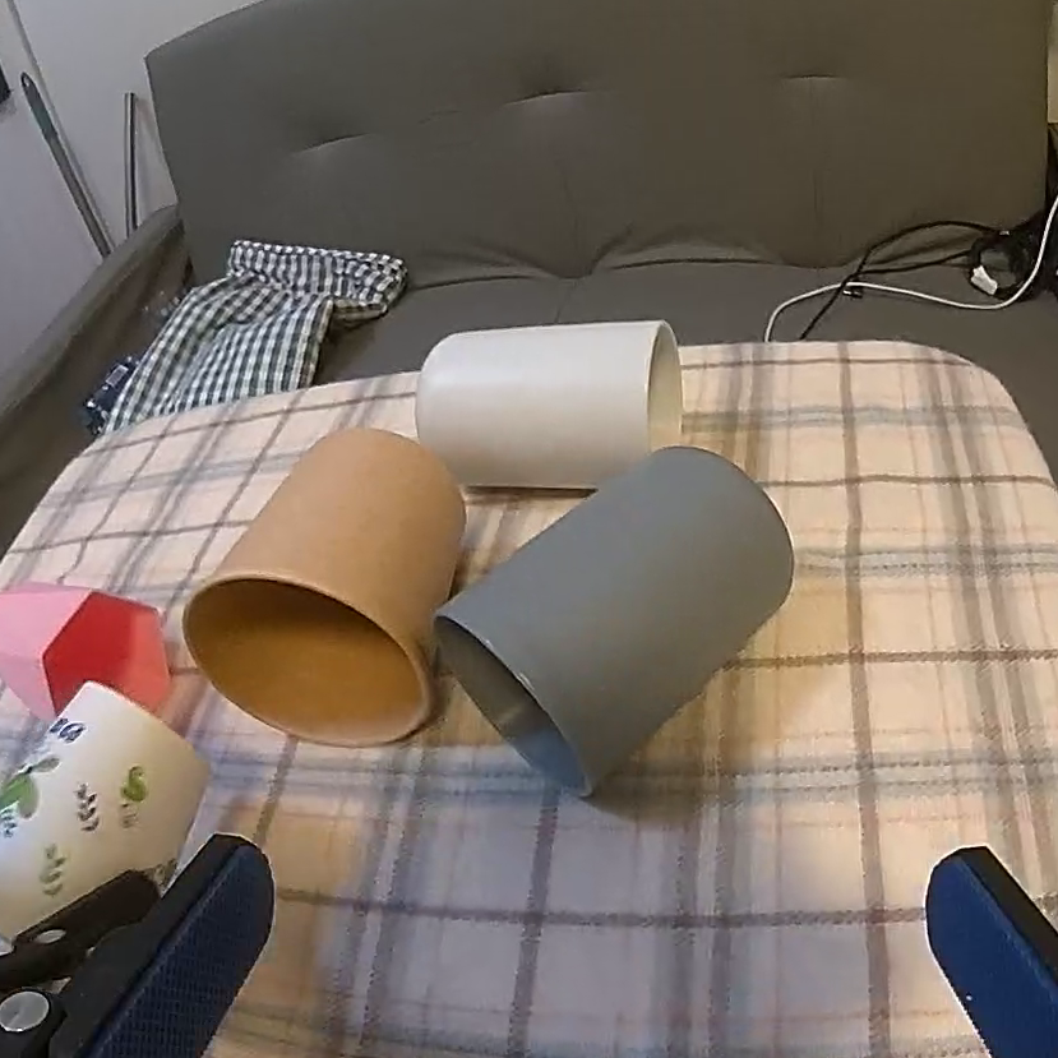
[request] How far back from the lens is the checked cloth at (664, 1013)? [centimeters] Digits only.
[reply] 19.9
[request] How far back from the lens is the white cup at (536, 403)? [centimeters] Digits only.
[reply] 29.4
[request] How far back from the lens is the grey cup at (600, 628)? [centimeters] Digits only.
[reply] 21.1
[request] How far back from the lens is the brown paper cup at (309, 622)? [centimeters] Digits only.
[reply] 29.4
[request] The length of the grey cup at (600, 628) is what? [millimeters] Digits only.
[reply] 118
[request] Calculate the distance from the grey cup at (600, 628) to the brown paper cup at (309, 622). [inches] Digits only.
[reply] 5.5
